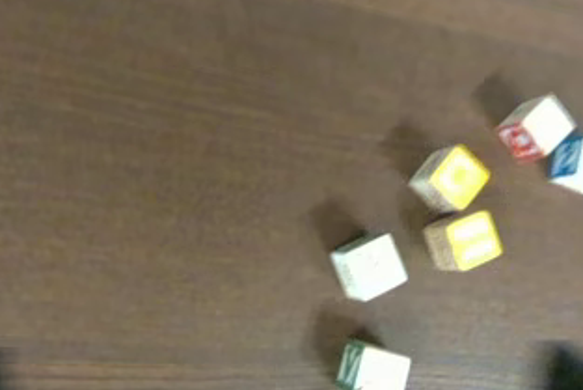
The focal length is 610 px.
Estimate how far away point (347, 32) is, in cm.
40.7
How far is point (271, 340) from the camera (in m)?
0.366
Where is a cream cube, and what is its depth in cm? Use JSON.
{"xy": [373, 374], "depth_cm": 34.9}
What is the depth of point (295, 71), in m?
0.394
